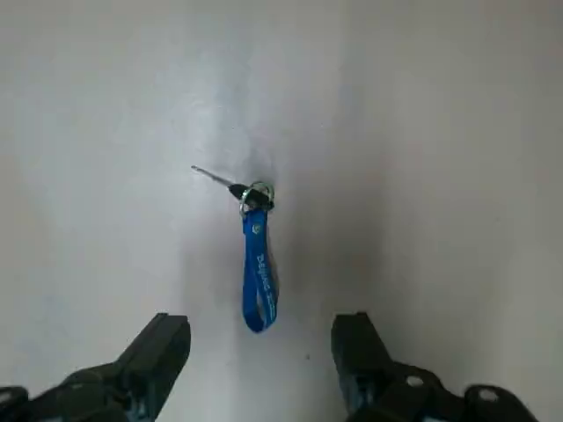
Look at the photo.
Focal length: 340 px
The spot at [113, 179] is 0.0cm above the table.
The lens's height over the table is 25.8cm.
